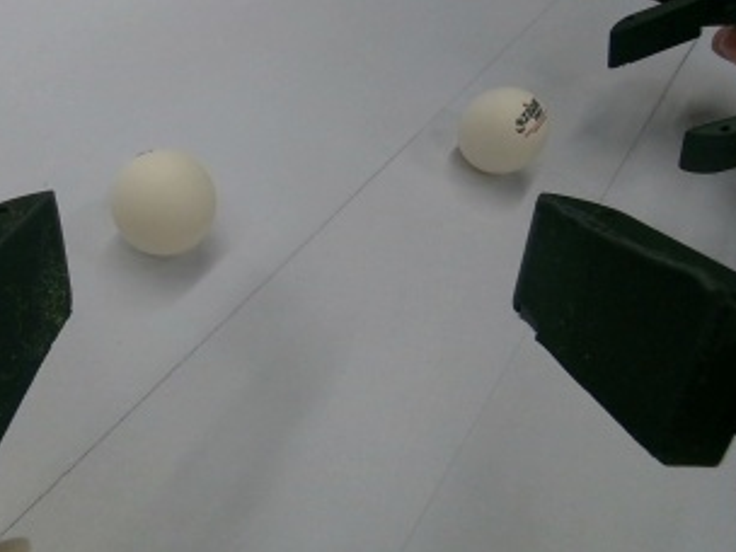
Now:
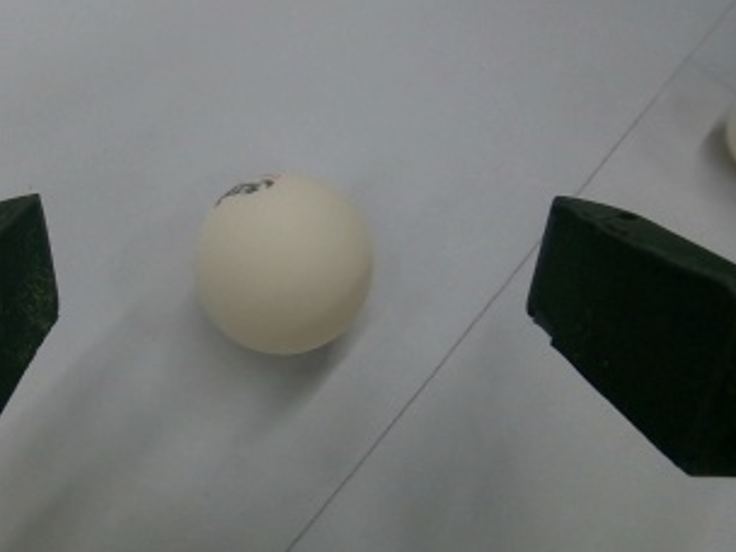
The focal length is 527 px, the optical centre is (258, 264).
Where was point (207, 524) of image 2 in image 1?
[122, 359]
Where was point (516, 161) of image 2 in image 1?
[329, 165]
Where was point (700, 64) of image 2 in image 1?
[452, 111]
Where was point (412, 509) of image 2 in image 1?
[255, 350]
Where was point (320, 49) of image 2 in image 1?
[203, 109]
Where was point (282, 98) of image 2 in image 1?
[177, 135]
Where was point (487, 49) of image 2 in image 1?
[312, 106]
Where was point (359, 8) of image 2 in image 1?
[229, 87]
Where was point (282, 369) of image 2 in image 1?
[172, 277]
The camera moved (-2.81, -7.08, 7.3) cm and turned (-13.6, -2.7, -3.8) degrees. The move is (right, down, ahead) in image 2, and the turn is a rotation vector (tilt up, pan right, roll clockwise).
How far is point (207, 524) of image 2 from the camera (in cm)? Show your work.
Match in image 1: (122, 359)
Lens distortion: small
Corrected for the turn = (122, 359) rotated by (13.6, 2.7, 3.8) degrees = (148, 224)
Parallax in y = 224 - 524 = -300 px
Pixels from centre = 224 - 264 = -40 px
Depth = (focal length × move down - pixels from centre × move ahead) / parallax = (527 × (-7.08) - (-40) × 7.3) / (-300) = (-3731.16 - (-292)) / (-300) = -3439.16 / (-300) = 11.5 cm
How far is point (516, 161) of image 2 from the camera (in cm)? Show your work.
Match in image 1: (329, 165)
Lens distortion: small
Corrected for the turn = (329, 165) rotated by (13.6, 2.7, 3.8) degrees = (372, 32)
Parallax in x = 372 - 516 = -144 px
Pixels from centre = 372 - 258 = 114 px
Depth = (focal length × move right - pixels from centre × move ahead) / parallax = (527 × (-2.81) - 114 × 7.3) / (-144) = (-1480.87 - 832.2) / (-144) = -2313.07 / (-144) = 16.1 cm
